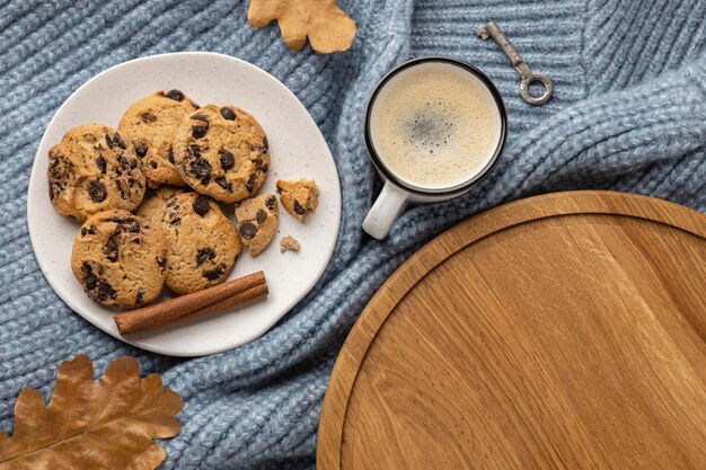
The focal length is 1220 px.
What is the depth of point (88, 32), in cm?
77.1
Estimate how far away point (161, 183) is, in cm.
74.3
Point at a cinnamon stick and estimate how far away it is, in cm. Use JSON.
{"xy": [193, 304], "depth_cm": 74.0}
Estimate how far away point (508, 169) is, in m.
0.731
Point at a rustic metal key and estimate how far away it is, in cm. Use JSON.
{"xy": [519, 64], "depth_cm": 77.5}
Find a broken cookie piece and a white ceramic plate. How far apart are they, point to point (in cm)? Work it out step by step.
Broken cookie piece: at (257, 222), depth ≈ 74.4 cm
White ceramic plate: at (287, 165), depth ≈ 75.9 cm
Offset across the image ≈ 4.0 cm
Depth offset = 75.9 - 74.4 = 1.5 cm
Distance = √(offset across the image² + depth offset²) = √(4.0² + 1.5²) = 4.3 cm
